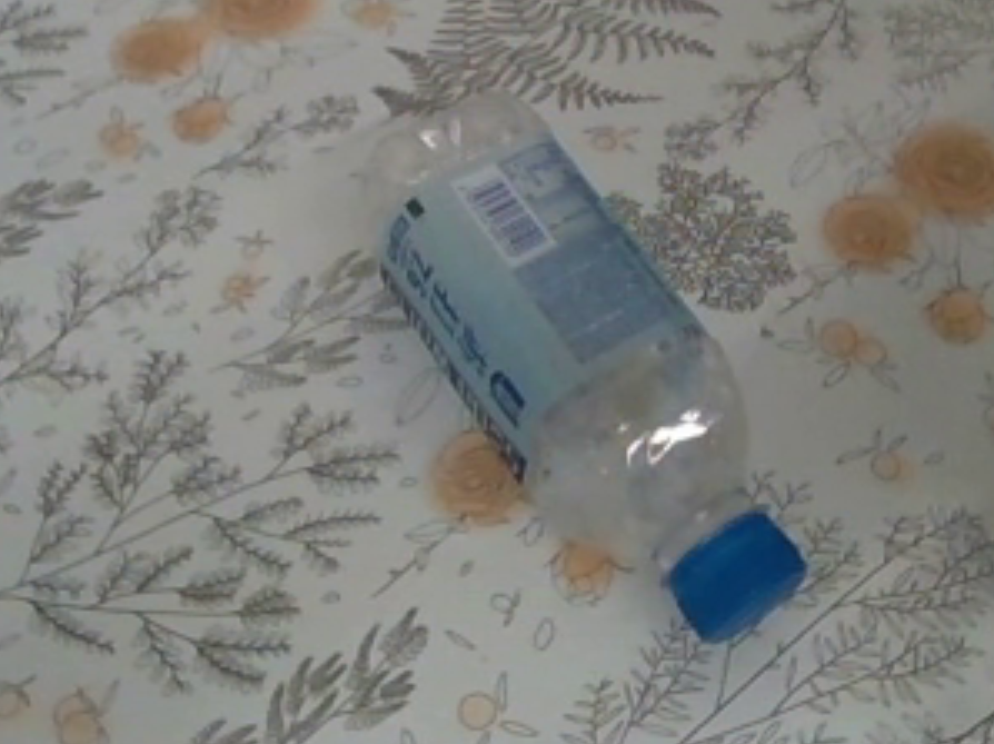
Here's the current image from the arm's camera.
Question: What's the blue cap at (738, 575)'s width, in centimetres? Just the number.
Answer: 3.3

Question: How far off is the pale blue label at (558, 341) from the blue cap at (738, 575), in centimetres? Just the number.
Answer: 7.2

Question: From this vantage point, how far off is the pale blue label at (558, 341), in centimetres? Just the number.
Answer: 33.5

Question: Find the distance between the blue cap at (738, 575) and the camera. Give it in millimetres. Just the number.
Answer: 317

